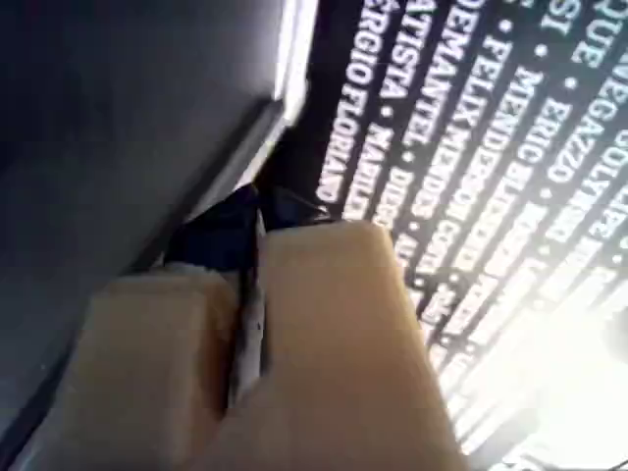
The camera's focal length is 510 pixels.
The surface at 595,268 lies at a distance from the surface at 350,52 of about 42.5 cm.
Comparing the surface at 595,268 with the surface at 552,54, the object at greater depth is the surface at 595,268.
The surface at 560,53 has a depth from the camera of 51.0 cm.
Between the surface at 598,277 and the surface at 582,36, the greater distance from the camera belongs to the surface at 598,277.
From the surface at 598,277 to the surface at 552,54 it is 31.5 cm.
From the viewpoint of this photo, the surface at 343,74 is 60.0 cm away.
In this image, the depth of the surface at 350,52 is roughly 57.9 cm.
